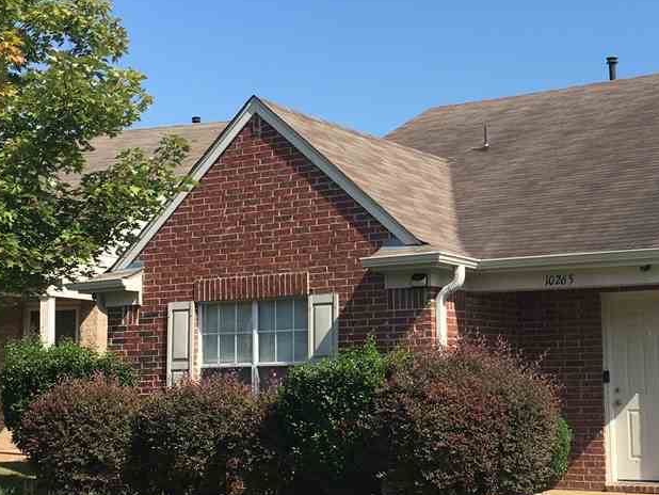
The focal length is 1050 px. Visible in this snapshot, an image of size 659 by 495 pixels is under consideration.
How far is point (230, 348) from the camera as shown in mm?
14530

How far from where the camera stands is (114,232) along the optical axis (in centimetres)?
1188

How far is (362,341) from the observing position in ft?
43.2

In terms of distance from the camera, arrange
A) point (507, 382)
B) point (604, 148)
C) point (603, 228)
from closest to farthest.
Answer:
point (507, 382) < point (603, 228) < point (604, 148)

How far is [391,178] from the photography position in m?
15.0

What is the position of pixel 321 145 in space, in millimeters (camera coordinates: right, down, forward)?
(-97, -1362, 14097)

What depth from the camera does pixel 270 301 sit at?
14303mm

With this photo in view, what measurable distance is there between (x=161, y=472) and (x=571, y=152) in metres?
8.06

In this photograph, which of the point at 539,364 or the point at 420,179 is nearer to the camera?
the point at 539,364

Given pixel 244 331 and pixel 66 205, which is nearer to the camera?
pixel 66 205

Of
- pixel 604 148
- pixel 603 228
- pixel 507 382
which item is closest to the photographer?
pixel 507 382

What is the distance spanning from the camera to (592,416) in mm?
13483

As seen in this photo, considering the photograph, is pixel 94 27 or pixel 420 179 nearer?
pixel 94 27

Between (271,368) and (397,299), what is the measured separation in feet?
7.09

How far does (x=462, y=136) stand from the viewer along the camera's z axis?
1937cm

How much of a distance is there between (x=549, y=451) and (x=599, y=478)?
2312 millimetres

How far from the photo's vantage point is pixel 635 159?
15.2 meters

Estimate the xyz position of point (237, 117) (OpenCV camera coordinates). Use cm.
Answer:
(-126, -179, 1467)

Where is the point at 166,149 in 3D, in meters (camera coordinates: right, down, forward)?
(-1.88, -1.14, 12.50)

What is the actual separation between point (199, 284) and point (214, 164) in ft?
5.49

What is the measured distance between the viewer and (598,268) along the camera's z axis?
497 inches

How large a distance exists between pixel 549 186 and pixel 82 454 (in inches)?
294

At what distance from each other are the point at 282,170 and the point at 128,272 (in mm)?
2812
